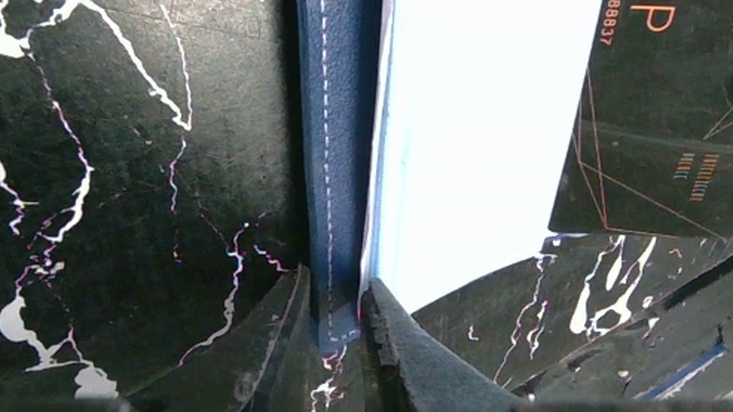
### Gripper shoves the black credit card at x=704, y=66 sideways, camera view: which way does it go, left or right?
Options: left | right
right

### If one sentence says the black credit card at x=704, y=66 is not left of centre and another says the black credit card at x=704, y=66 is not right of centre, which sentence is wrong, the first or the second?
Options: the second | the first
the second

